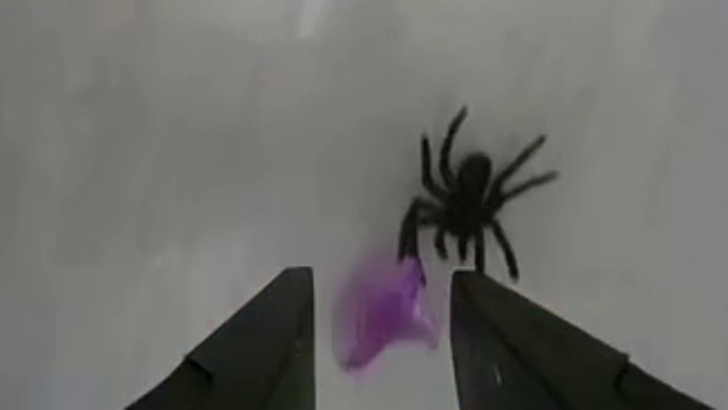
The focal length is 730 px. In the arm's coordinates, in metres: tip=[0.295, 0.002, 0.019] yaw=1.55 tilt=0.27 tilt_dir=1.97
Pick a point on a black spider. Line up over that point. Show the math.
Black spider: pixel (471, 198)
Spot straight below the gripper: (339, 245)
Gap right in the picture ~ 0.025 m
Gap up in the picture ~ 0.008 m
Picture right, in the arm's axes = (cos(yaw), sin(yaw)) = (cos(1.55), sin(1.55)) = (0.021, 1.000)
Picture up, in the arm's axes = (-sin(yaw), cos(yaw)) = (-1.000, 0.021)
Move = gap right * picture right + gap up * picture up = 0.025 * (0.021, 1.000) + 0.008 * (-1.000, 0.021) = (-0.007, 0.025) m
Target = tip + move = (0.295, 0.002) + (-0.007, 0.025) = (0.288, 0.027) m
Length of the move = sqrt((-0.007)**2 + 0.025**2) = 0.026 m
Lined up before the move (within 0.02 m)? 0.026 >= 0.02, so no
